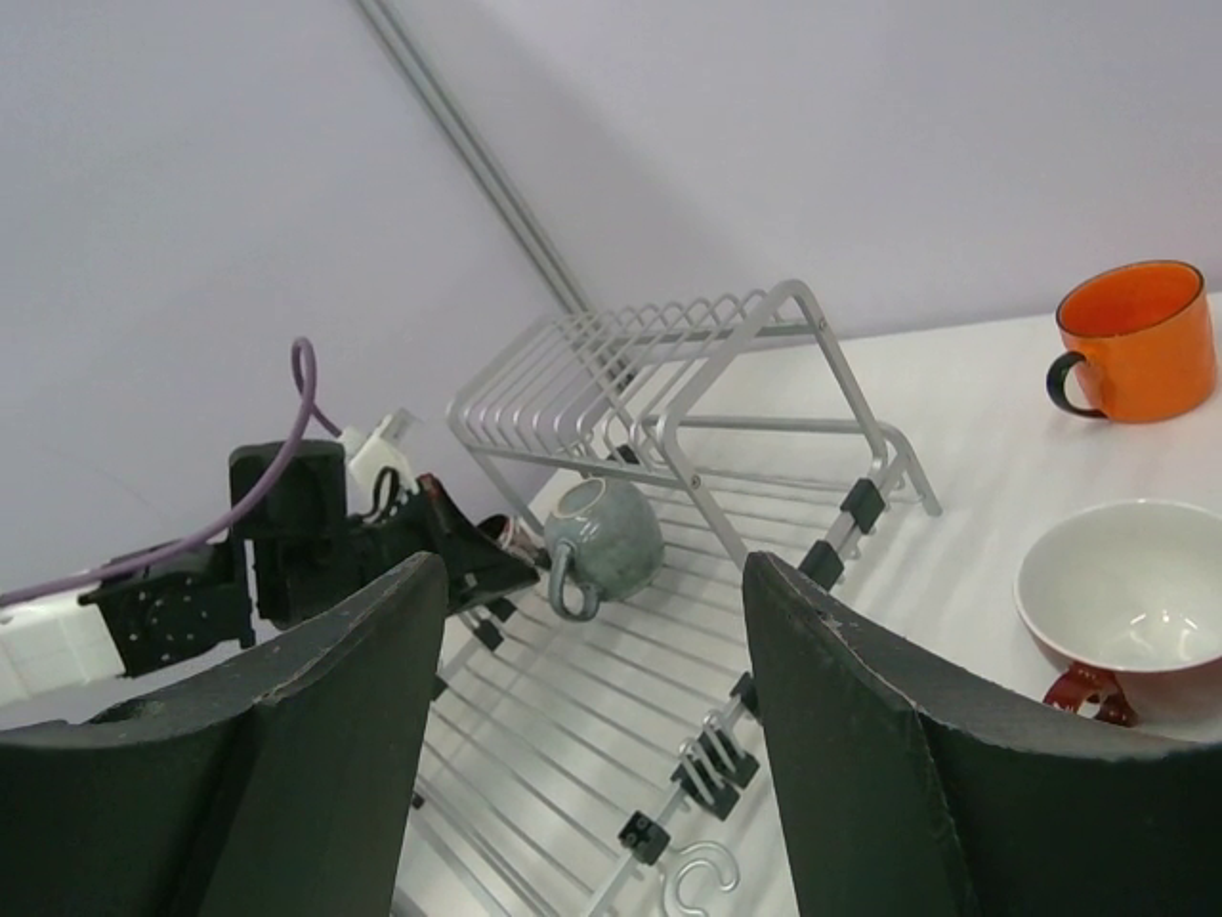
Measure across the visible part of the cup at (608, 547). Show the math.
Real span: about 9.9 cm
Endpoints: (549, 551), (662, 544)
Span in pixels = sqrt((662 - 549)^2 + (551 - 544)^2) = 113 px
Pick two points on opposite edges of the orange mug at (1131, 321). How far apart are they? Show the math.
Real span: about 11.7 cm
Endpoints: (1131, 264), (1131, 421)
Span in pixels = 421 - 264 = 157 px
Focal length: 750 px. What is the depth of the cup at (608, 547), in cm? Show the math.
Distance = focal length * real span / span in pixels = 750 * 9.9 / 113 = 65.7 cm
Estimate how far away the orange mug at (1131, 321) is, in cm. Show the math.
Distance = focal length * real span / span in pixels = 750 * 11.7 / 157 = 55.9 cm
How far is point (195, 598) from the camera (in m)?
0.441
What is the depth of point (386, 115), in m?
0.914
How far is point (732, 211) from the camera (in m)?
0.828
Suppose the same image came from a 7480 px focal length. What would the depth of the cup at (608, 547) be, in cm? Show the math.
Distance = focal length * real span / span in pixels = 7480 * 9.9 / 113 = 655.3 cm
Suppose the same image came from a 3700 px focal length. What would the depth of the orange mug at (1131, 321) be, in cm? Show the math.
Distance = focal length * real span / span in pixels = 3700 * 11.7 / 157 = 275.7 cm
